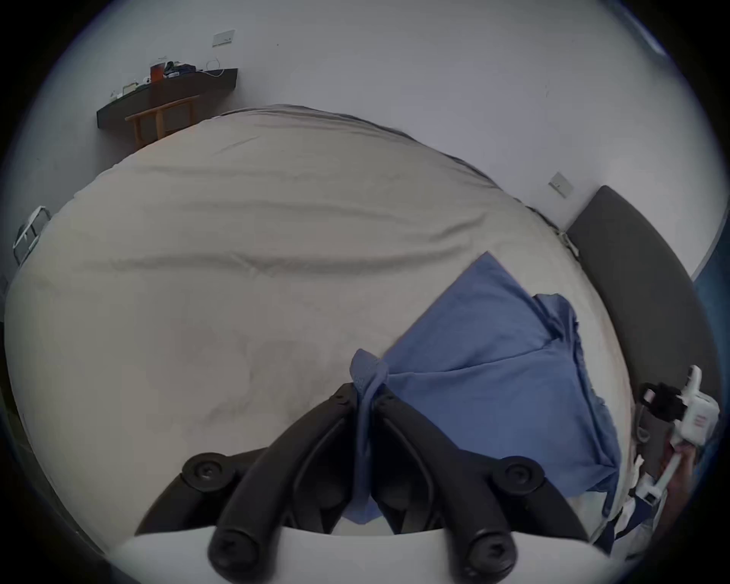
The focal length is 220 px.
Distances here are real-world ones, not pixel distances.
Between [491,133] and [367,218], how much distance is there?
104.4 centimetres

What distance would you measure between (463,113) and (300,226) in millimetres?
1085

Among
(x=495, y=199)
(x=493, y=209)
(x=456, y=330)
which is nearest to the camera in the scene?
(x=456, y=330)

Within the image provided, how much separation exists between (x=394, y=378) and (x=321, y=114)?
1.13 meters

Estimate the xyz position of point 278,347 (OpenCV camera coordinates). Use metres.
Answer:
(-0.073, 0.046, 0.170)

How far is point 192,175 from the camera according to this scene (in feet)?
0.90

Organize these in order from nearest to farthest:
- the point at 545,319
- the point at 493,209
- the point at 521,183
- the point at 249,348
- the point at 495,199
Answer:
1. the point at 249,348
2. the point at 545,319
3. the point at 493,209
4. the point at 495,199
5. the point at 521,183

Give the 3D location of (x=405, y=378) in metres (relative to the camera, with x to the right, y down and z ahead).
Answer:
(0.037, 0.078, 0.184)

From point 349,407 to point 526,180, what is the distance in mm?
1398

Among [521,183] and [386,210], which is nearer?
[386,210]

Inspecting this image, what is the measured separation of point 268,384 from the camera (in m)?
0.15

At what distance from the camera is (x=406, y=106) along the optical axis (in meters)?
0.79

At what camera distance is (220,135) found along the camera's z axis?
0.42 meters

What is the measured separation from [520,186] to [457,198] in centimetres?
83.1

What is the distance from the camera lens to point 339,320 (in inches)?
8.03

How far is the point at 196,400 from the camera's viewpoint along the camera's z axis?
0.391 ft

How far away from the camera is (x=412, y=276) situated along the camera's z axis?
0.895 ft

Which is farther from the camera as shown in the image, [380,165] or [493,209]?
[493,209]

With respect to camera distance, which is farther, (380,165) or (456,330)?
(380,165)

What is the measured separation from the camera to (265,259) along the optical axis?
216 mm

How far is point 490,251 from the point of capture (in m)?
0.40

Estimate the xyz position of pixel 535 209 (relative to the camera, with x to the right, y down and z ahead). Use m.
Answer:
(1.039, -0.509, 0.986)

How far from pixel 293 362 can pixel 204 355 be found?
7.8 cm
